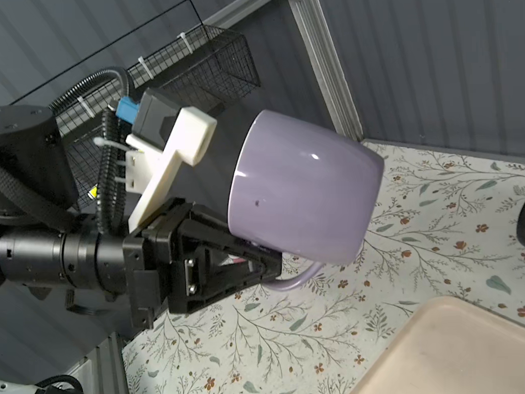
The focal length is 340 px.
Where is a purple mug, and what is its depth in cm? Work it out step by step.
Pixel: (306, 182)
Edges: (231, 186), (365, 231)
Size in pixels = sqrt((365 - 231)^2 + (231 - 186)^2) = 141 px
Real size: about 8.7 cm
Depth = focal length * real size / size in pixels = 340 * 8.7 / 141 = 21.0 cm
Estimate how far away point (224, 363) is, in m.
0.529
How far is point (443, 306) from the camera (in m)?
0.424
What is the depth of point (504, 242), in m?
0.455
